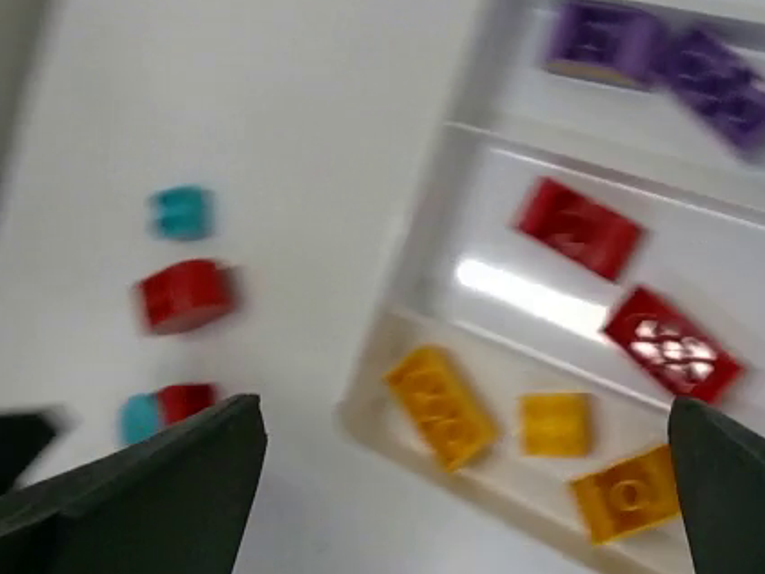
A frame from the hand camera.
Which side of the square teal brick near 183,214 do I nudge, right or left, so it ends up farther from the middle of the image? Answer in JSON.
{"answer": "right"}

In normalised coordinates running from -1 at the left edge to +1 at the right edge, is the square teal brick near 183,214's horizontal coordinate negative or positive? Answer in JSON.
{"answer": "negative"}

